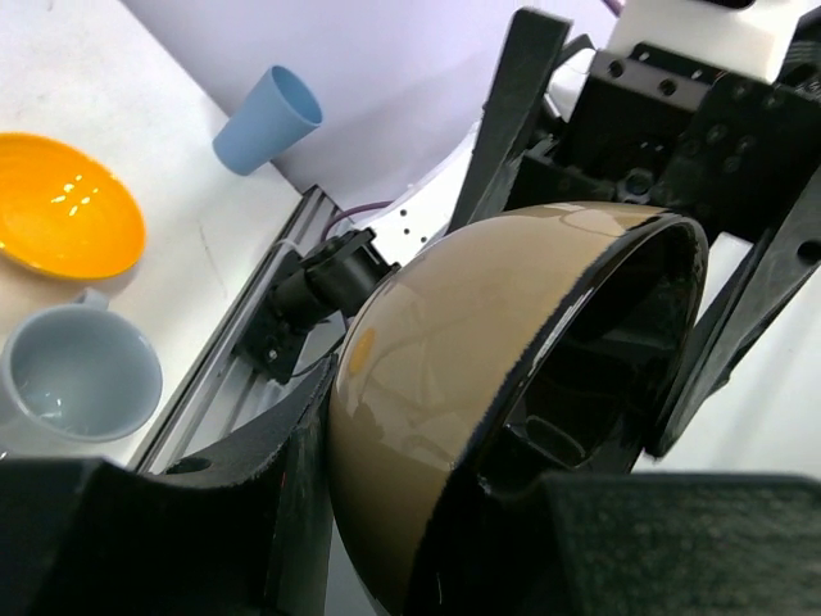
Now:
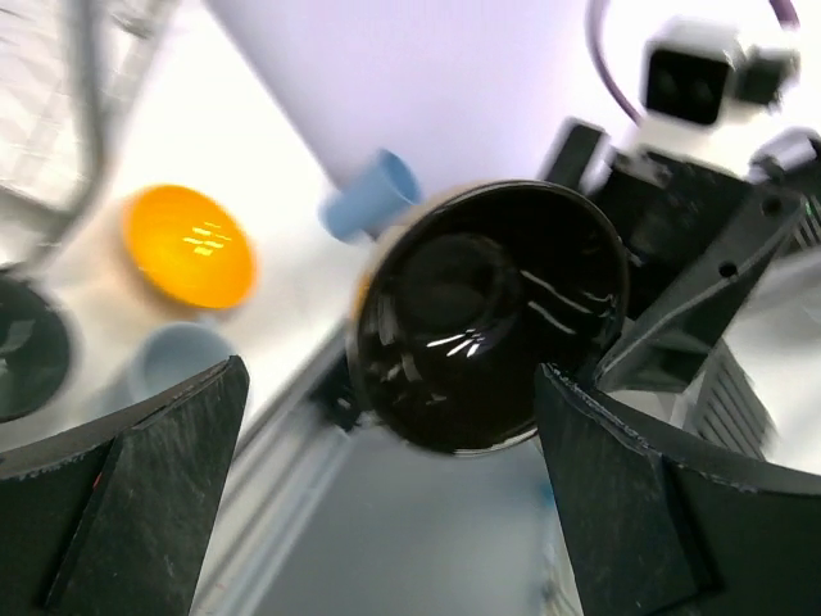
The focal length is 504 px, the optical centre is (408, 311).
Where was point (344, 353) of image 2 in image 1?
[266, 298]
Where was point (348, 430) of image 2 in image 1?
[284, 383]
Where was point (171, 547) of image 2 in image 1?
on the gripper
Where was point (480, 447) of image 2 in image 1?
moved
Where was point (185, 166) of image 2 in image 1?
[25, 104]
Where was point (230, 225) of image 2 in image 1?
[99, 175]
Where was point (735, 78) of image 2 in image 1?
out of view
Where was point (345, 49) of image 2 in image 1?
out of view
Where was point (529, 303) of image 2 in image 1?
moved
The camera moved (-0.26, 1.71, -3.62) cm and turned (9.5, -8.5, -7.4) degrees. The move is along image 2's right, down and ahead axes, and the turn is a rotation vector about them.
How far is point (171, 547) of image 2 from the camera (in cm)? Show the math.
Match in image 1: it moves with the camera, so can't triangulate
Depth by eye ≈ 10.3 cm
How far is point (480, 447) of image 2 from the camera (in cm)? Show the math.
Match in image 1: it moved, so can't triangulate
Depth by eye ≈ 20.5 cm
